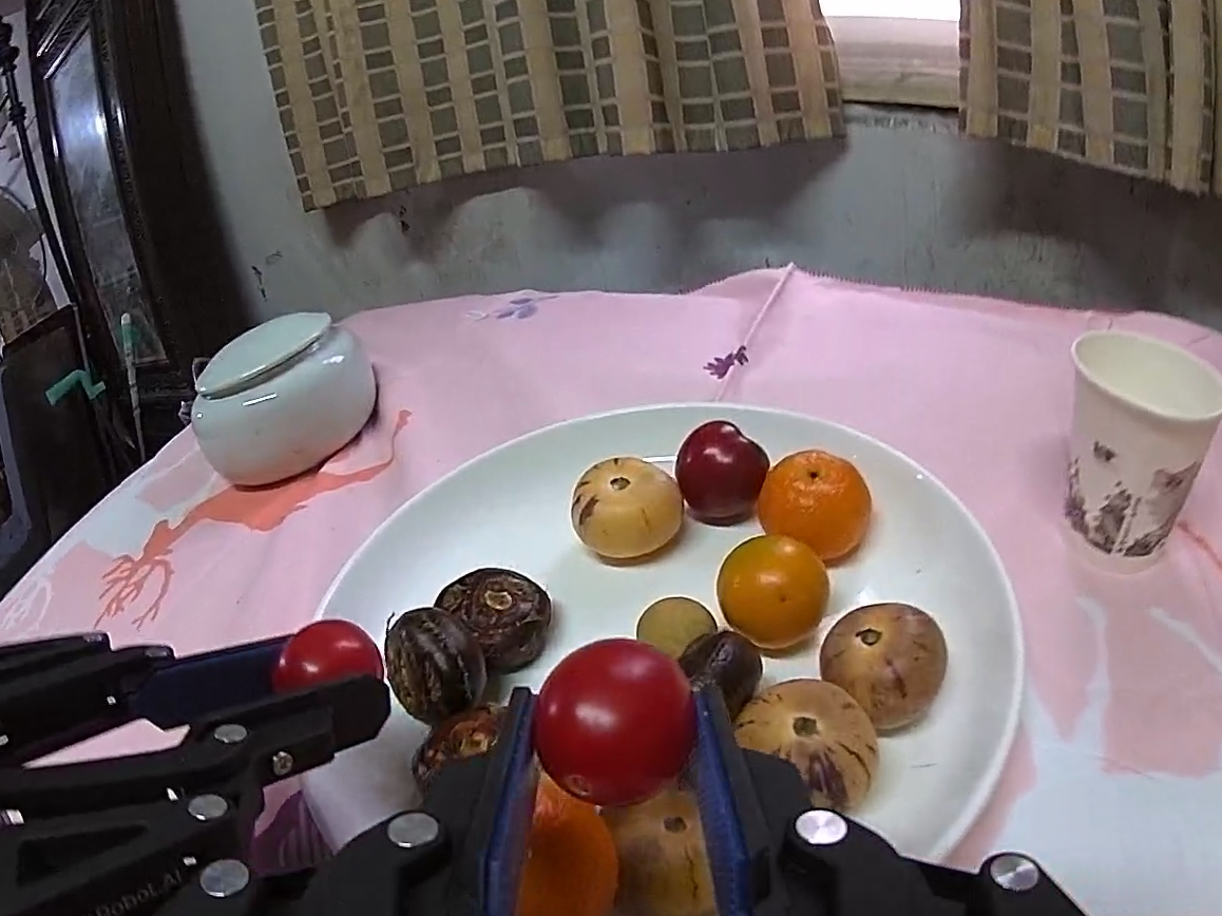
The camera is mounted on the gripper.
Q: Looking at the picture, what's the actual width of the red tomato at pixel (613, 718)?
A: My estimate is 2.8 centimetres.
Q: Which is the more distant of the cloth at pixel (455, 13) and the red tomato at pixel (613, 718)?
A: I'd go with the cloth.
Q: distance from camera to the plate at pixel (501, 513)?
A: Roughly 29.8 centimetres.
